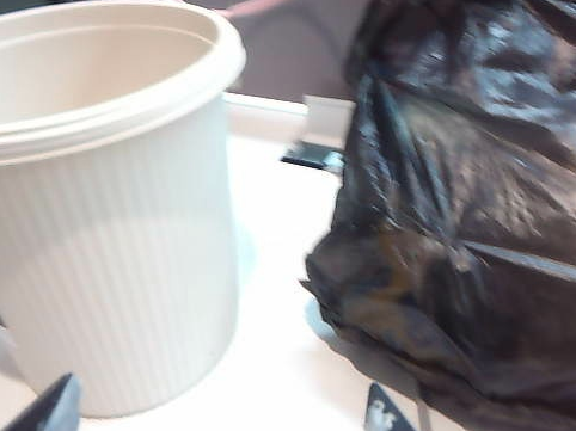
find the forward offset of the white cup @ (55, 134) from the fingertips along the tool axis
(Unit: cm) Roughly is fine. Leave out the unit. 17
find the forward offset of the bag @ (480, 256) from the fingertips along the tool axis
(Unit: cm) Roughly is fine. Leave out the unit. 20
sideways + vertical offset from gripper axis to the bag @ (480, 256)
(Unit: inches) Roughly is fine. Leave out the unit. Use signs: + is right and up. 5, -6
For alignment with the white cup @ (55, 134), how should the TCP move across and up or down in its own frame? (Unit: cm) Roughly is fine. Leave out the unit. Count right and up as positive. -10, -4
